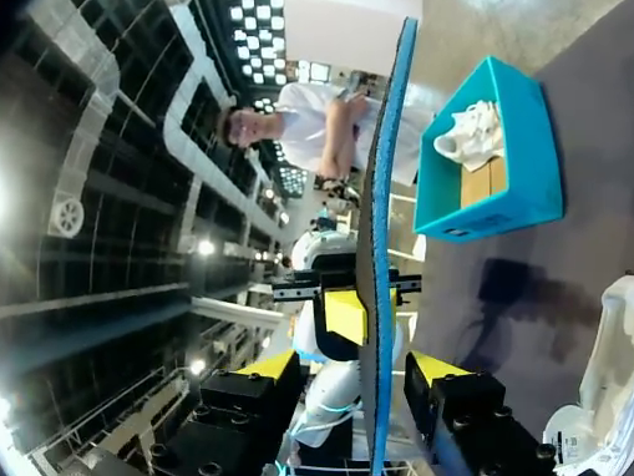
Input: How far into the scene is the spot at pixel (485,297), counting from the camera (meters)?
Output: It's 0.478 meters away.
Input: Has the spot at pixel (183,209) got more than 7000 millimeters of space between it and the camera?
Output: No.
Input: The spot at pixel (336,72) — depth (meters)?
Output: I'd estimate 5.823 meters.
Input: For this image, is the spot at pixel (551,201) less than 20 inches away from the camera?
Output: Yes.
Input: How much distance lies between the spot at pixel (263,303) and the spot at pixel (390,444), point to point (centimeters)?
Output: roughly 637.1 centimeters
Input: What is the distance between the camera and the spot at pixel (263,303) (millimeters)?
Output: It's 7164 millimeters away.
